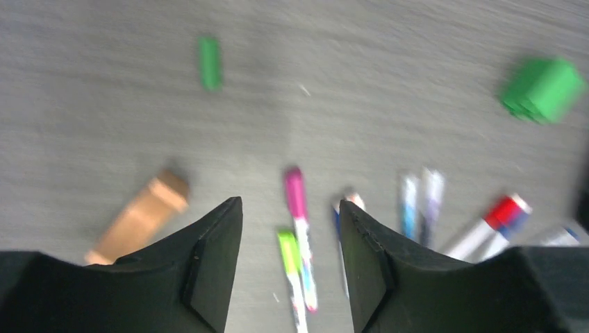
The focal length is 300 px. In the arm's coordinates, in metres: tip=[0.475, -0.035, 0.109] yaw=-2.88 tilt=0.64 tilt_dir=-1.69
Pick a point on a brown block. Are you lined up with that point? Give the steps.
Brown block: at (160, 201)
Where the gripper would land, going straight down: (261, 161)
Offset right in the picture ~ -0.072 m
Offset up in the picture ~ -0.019 m
Picture right, in the arm's axes = (cos(yaw), sin(yaw)) = (cos(-2.88), sin(-2.88)) = (-0.966, -0.259)
Picture up, in the arm's axes = (-sin(yaw), cos(yaw)) = (0.259, -0.966)
Move = offset right * picture right + offset up * picture up = -0.072 * (-0.966, -0.259) + (-0.019) * (0.259, -0.966) = (0.065, 0.037) m
Goal = tip + move = (0.475, -0.035) + (0.065, 0.037) = (0.540, 0.002) m
Distance to move = sqrt(0.065**2 + 0.037**2) = 0.075 m
Lined up (within 0.02 m)? 0.075 >= 0.02, so no
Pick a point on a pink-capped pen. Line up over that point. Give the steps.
Pink-capped pen: at (293, 180)
Where the gripper would land, going straight down: (261, 161)
Offset right in the picture ~ 0.022 m
Offset up in the picture ~ -0.014 m
Picture right, in the arm's axes = (cos(yaw), sin(yaw)) = (cos(-2.88), sin(-2.88)) = (-0.966, -0.259)
Picture up, in the arm's axes = (-sin(yaw), cos(yaw)) = (0.259, -0.966)
Move = offset right * picture right + offset up * picture up = 0.022 * (-0.966, -0.259) + (-0.014) * (0.259, -0.966) = (-0.025, 0.008) m
Goal = tip + move = (0.475, -0.035) + (-0.025, 0.008) = (0.450, -0.027) m
Distance to move = sqrt((-0.025)**2 + 0.008**2) = 0.026 m
Already lined up (within 0.02 m)? 0.026 >= 0.02, so no
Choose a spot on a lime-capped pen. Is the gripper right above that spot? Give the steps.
Lime-capped pen: at (289, 246)
Where the gripper would land, going straight down: (261, 161)
Offset right in the picture ~ 0.020 m
Offset up in the picture ~ -0.074 m
Picture right, in the arm's axes = (cos(yaw), sin(yaw)) = (cos(-2.88), sin(-2.88)) = (-0.966, -0.259)
Picture up, in the arm's axes = (-sin(yaw), cos(yaw)) = (0.259, -0.966)
Move = offset right * picture right + offset up * picture up = 0.020 * (-0.966, -0.259) + (-0.074) * (0.259, -0.966) = (-0.038, 0.066) m
Goal = tip + move = (0.475, -0.035) + (-0.038, 0.066) = (0.437, 0.031) m
Distance to move = sqrt((-0.038)**2 + 0.066**2) = 0.076 m
Lined up (within 0.02 m)? 0.076 >= 0.02, so no
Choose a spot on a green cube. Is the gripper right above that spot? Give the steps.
Green cube: at (546, 86)
Where the gripper would land, going straight down: (261, 161)
Offset right in the picture ~ 0.219 m
Offset up in the picture ~ 0.055 m
Picture right, in the arm's axes = (cos(yaw), sin(yaw)) = (cos(-2.88), sin(-2.88)) = (-0.966, -0.259)
Picture up, in the arm's axes = (-sin(yaw), cos(yaw)) = (0.259, -0.966)
Move = offset right * picture right + offset up * picture up = 0.219 * (-0.966, -0.259) + 0.055 * (0.259, -0.966) = (-0.197, -0.110) m
Goal = tip + move = (0.475, -0.035) + (-0.197, -0.110) = (0.278, -0.145) m
Distance to move = sqrt((-0.197)**2 + (-0.110)**2) = 0.226 m
Lined up (within 0.02 m)? 0.226 >= 0.02, so no
